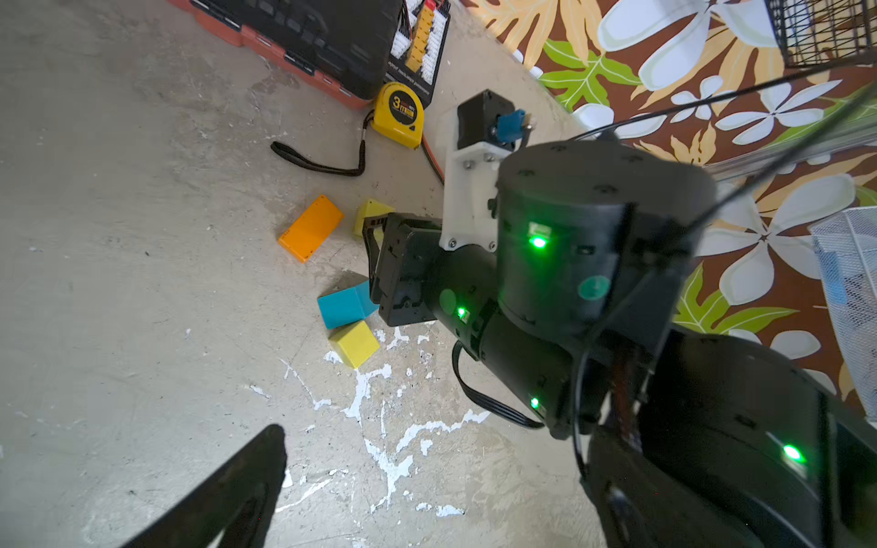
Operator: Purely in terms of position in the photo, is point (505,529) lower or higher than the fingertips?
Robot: lower
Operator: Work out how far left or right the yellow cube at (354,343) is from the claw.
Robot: left 2.8 inches
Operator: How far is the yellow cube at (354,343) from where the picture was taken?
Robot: roughly 10.9 inches
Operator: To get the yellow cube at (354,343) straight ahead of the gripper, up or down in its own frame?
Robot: down
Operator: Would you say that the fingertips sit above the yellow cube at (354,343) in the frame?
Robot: no
